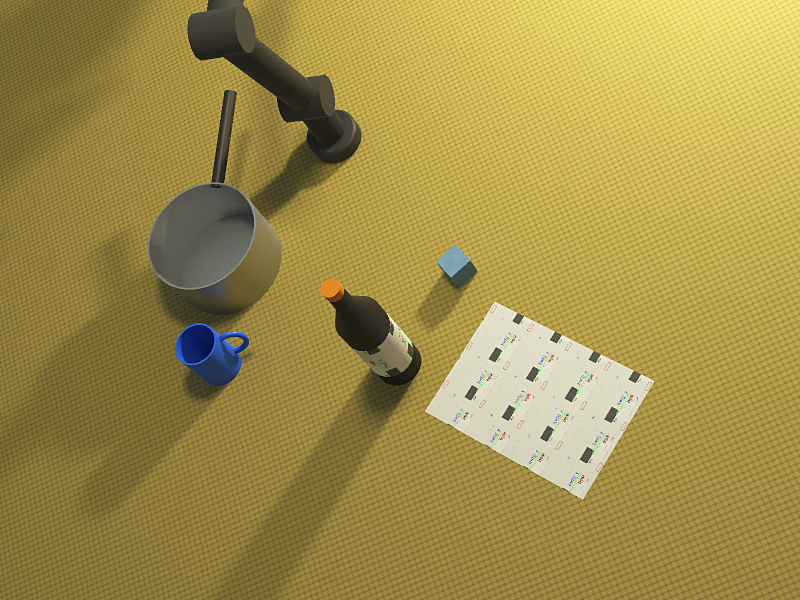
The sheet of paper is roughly 0.7 feet across.
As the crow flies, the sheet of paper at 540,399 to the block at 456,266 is 0.9 feet.
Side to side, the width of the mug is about 0.4 feet.
